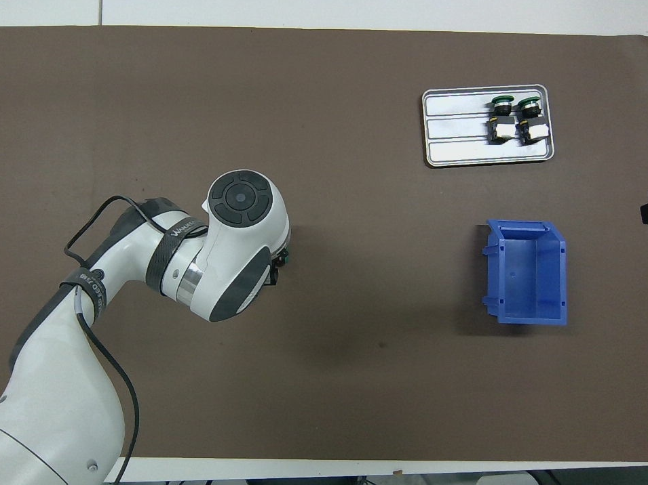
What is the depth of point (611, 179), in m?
0.869
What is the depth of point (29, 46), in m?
0.882
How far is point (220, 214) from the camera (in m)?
0.493
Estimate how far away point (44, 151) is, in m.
0.862
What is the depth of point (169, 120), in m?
0.877
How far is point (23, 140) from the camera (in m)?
0.874
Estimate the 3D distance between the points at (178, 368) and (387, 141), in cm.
56.7
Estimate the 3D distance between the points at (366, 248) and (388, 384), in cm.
24.8
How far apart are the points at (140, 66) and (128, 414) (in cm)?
64.0
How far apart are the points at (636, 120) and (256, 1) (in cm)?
75.6
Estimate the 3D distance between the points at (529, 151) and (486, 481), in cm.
64.0
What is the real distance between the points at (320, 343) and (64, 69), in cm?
70.3
